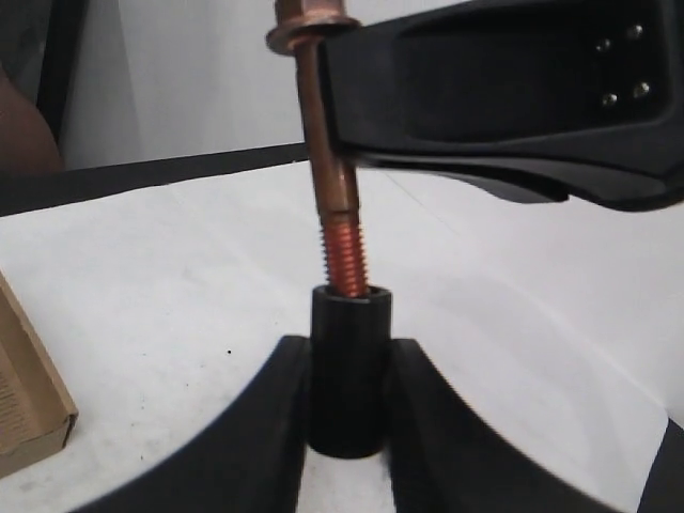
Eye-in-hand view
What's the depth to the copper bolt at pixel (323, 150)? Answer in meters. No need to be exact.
Roughly 0.11 m from the viewpoint.

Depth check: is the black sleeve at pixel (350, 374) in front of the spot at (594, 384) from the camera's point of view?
yes

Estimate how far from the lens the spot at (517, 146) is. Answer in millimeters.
Close to 104 mm.

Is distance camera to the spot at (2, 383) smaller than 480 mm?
yes

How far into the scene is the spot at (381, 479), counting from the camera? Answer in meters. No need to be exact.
It's 0.44 m away.

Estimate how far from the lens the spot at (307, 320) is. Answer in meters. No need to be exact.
I'd estimate 0.54 m.

